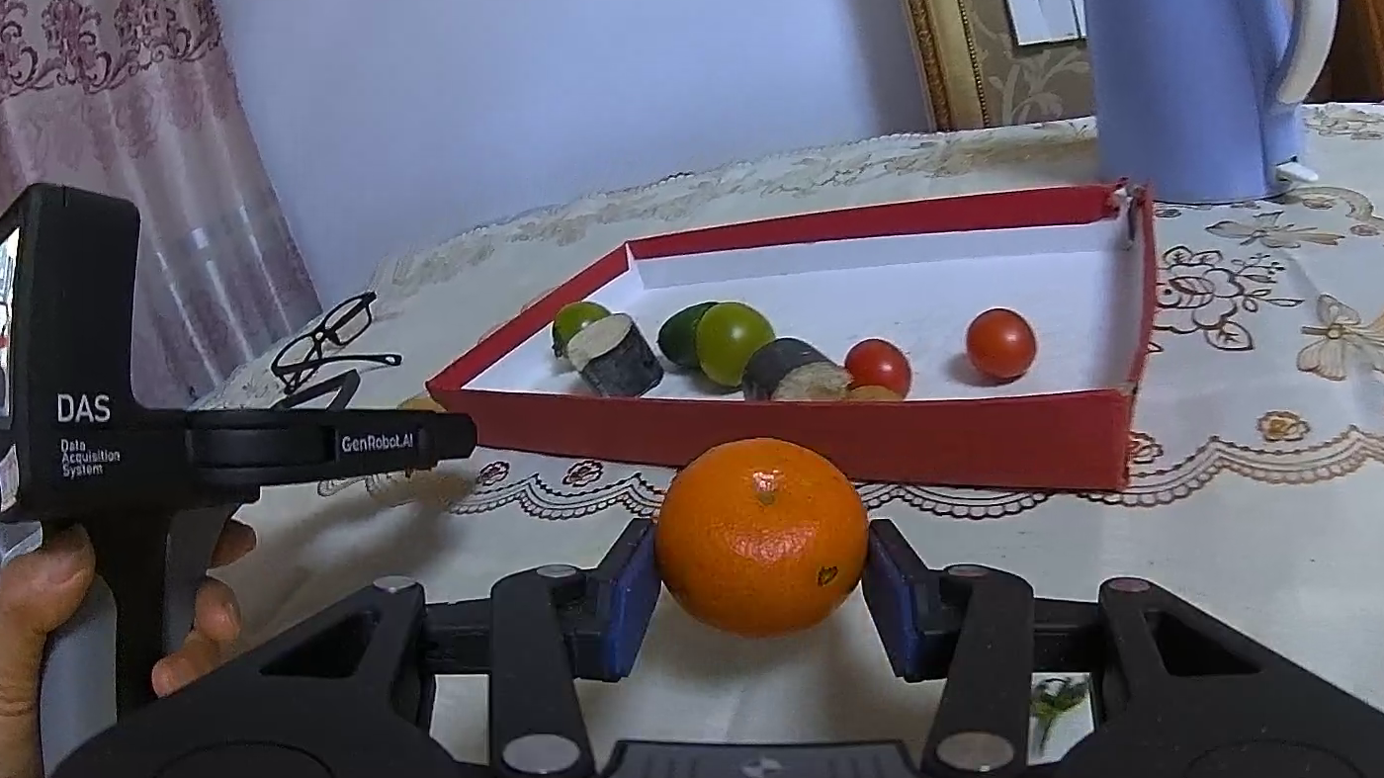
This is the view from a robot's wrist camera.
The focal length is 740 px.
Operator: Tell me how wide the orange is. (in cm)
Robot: 3.6
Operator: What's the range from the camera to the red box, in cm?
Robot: 38.3
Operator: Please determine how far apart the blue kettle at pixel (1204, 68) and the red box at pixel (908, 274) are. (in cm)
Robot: 21.9
